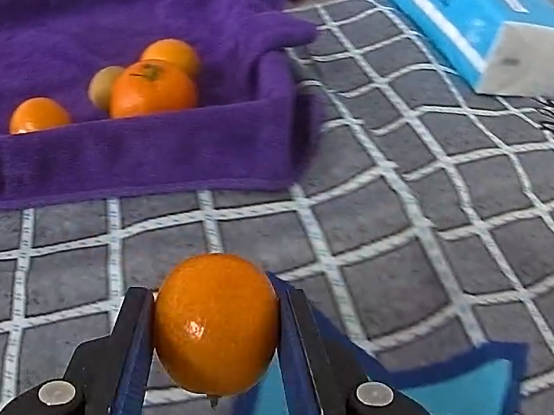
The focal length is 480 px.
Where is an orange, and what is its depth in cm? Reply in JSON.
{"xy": [217, 313], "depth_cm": 10.5}
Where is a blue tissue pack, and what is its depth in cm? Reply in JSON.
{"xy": [500, 34], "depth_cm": 23.2}
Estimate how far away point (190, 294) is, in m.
0.109
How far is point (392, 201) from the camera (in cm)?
19.8
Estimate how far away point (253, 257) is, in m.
0.194
